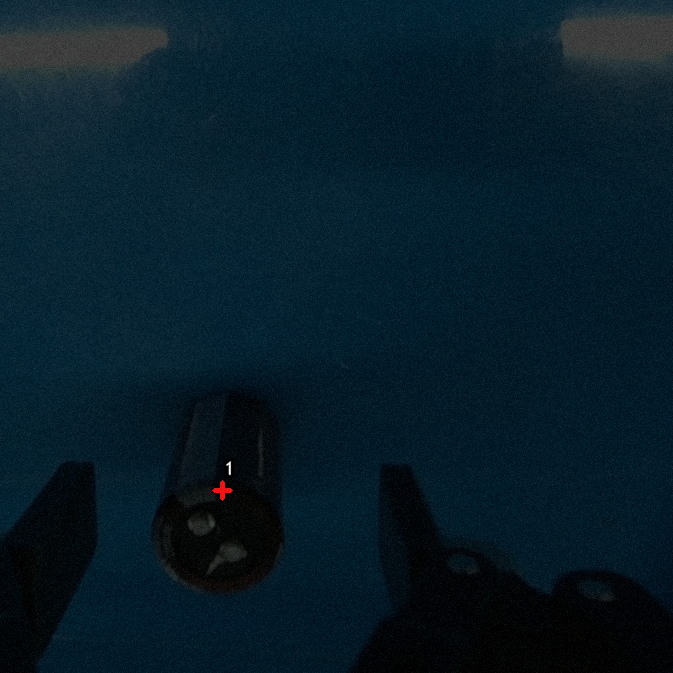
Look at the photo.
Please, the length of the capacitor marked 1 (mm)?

~52 millimetres

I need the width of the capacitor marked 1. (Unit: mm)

~28 millimetres

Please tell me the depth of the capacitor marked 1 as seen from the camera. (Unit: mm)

~154 millimetres

